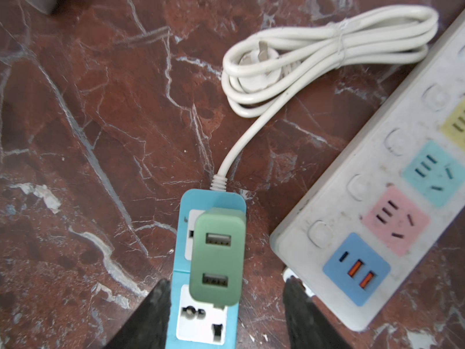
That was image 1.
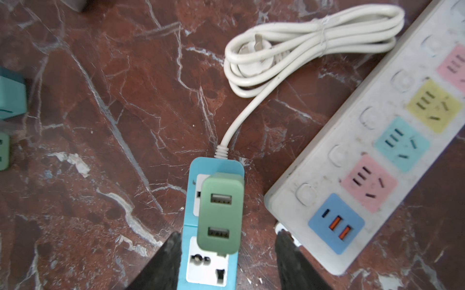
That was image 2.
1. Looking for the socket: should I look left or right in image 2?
Right
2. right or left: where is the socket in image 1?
Right
